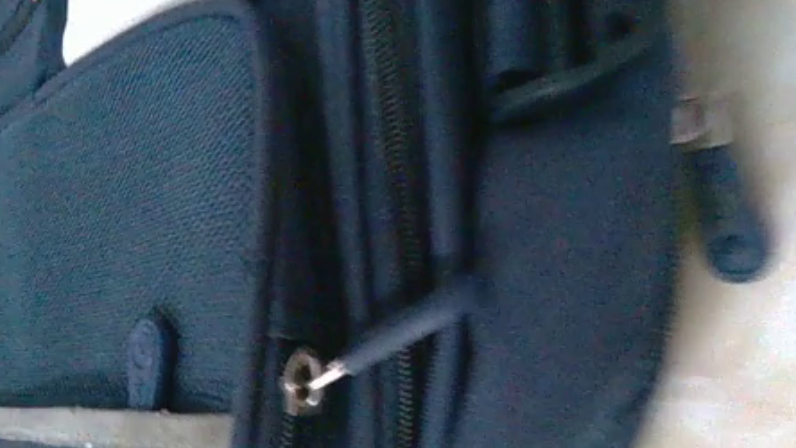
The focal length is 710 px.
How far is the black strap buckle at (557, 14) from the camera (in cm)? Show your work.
Real size ≈ 3.0 cm
Opposite edges: (485, 16), (661, 12)
Size in the image = √((661 − 485)² + (16 − 12)²) = 176 px
Depth = focal length × real size / size in the image = 710 × 3.0 / 176 = 12.1 cm
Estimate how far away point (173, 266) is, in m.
0.16
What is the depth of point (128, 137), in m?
0.18
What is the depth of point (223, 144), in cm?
15.4
